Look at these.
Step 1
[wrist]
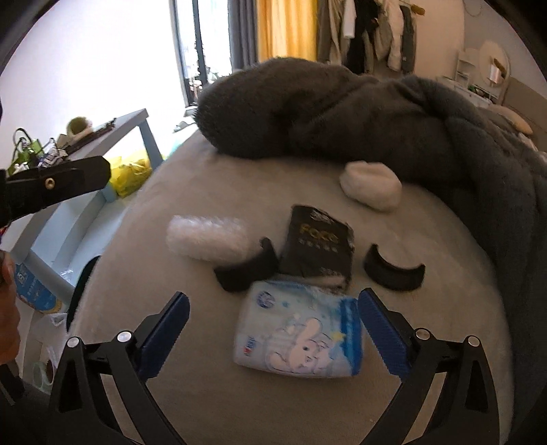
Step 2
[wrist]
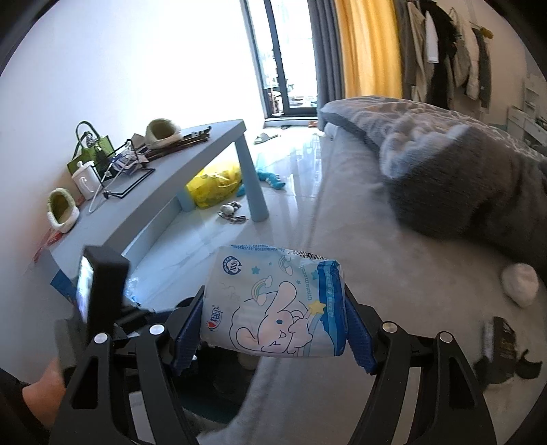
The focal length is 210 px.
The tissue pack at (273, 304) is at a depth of 3.8 inches.
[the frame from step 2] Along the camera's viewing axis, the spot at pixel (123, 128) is 27.2 inches out.
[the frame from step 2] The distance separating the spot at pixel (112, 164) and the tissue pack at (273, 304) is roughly 28.1 inches.
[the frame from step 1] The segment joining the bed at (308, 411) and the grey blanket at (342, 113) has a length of 10.6 inches.
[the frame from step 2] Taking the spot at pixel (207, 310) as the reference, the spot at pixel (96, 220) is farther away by 10.4 inches.
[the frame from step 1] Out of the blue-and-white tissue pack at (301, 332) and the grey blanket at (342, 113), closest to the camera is the blue-and-white tissue pack.
